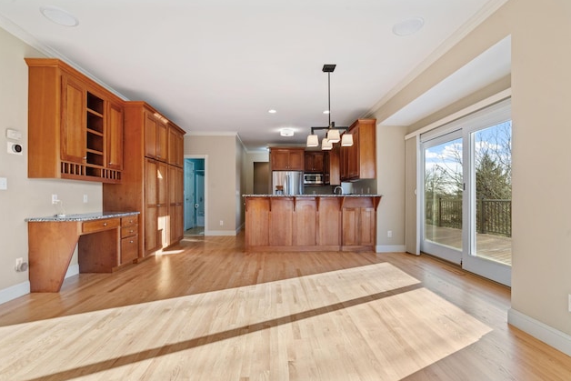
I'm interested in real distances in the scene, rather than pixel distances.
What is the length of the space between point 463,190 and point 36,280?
521cm

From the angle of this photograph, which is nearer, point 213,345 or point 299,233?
point 213,345

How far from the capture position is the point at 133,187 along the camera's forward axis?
427 centimetres

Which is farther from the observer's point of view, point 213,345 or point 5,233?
point 5,233

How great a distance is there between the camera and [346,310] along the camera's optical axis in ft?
8.08

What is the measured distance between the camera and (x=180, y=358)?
5.62ft

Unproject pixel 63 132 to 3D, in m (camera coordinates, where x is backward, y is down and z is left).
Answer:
(-3.00, -0.63, 2.40)

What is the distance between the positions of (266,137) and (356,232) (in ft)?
13.0

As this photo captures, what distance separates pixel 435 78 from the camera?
10.5 feet

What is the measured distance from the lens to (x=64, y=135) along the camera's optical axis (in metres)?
3.01

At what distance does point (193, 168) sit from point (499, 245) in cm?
819

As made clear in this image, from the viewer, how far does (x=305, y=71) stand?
3.60 meters

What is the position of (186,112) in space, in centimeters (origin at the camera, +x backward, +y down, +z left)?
(-542, -153, 192)

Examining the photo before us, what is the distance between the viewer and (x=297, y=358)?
1.71 m

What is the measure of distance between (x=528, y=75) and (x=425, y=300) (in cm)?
206

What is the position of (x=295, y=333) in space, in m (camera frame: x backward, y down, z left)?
(-2.04, 1.05, -0.07)

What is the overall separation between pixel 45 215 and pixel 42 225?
27 centimetres

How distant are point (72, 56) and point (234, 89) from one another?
1968mm

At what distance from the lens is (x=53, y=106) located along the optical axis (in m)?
2.93

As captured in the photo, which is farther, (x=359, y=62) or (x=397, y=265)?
(x=397, y=265)

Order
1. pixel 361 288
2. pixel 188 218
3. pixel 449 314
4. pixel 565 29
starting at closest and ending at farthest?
pixel 565 29 → pixel 449 314 → pixel 361 288 → pixel 188 218

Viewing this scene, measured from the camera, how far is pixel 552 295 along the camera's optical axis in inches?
71.8

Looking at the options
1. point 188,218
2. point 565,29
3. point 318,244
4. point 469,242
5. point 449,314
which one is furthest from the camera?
point 188,218
